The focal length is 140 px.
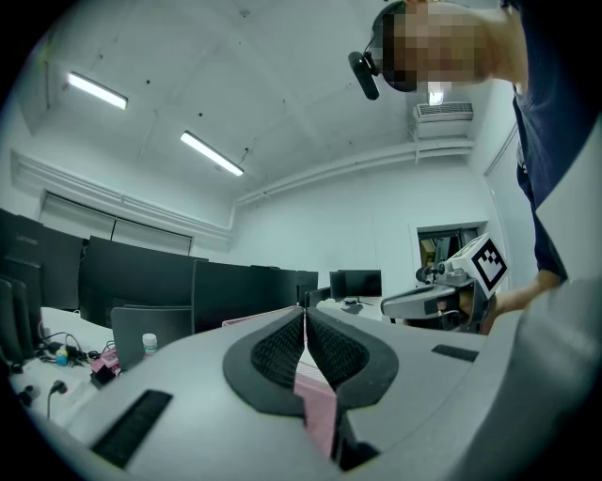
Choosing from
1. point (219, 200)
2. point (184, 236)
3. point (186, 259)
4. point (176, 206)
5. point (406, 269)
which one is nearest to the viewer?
point (186, 259)

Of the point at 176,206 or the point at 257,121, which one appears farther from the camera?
the point at 176,206

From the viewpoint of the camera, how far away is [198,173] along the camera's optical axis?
269.3cm

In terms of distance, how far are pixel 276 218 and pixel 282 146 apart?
152.7 centimetres

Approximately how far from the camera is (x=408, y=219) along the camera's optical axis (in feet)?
5.965

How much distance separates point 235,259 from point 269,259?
1.241 meters

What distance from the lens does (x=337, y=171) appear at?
89.97 inches

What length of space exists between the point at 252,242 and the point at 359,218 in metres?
2.493

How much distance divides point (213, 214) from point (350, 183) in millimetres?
3119

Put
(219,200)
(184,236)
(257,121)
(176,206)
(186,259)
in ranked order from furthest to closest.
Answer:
(219,200)
(184,236)
(176,206)
(257,121)
(186,259)

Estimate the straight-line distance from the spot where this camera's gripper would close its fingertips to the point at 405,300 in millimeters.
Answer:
125

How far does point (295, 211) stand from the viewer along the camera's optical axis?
2.924 metres

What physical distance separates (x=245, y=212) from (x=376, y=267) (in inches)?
139.30

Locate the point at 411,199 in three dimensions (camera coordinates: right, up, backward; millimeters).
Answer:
(1712, 633, -1838)

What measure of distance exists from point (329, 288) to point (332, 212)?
1.485m

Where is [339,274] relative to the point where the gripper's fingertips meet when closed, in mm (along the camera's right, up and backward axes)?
(411, -333, -1414)

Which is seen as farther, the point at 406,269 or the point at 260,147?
the point at 260,147

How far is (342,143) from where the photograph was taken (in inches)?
90.09

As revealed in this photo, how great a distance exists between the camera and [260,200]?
11.922 ft

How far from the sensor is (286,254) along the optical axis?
2.803 m

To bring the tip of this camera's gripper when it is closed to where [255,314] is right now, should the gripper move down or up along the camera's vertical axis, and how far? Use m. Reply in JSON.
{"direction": "down", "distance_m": 0.231}

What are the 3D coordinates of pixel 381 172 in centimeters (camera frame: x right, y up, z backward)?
(141.3, 120.2, -217.3)

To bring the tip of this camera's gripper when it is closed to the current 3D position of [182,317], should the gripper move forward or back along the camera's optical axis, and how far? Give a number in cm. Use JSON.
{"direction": "forward", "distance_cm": 27.1}

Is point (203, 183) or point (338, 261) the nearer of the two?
point (338, 261)

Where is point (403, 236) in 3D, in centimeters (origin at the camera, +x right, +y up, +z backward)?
(148.8, 5.7, -181.8)

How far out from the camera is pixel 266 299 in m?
0.555

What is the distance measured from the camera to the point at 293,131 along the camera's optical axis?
2.090 metres
